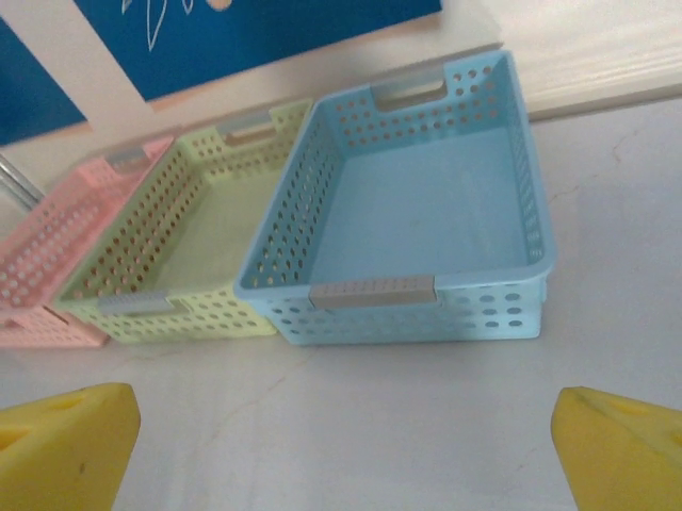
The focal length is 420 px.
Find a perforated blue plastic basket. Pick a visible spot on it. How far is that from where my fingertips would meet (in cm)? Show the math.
Where the fingertips would meet: pixel (344, 405), depth: about 9.4 cm
Perforated blue plastic basket: pixel (394, 293), depth: about 24.5 cm
Ahead = object depth - fingertip depth = 24.5 - 9.4 = 15.1 cm
Right of the fingertips: about 3.1 cm
Down from the fingertips: about -1.2 cm
Straight-line distance = sqrt(ahead^2 + right^2 + down^2) = sqrt(15.1^2 + 3.1^2 + (-1.2)^2) = 15.5 cm
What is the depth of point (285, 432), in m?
0.30
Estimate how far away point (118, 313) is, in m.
0.35
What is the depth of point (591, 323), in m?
0.28
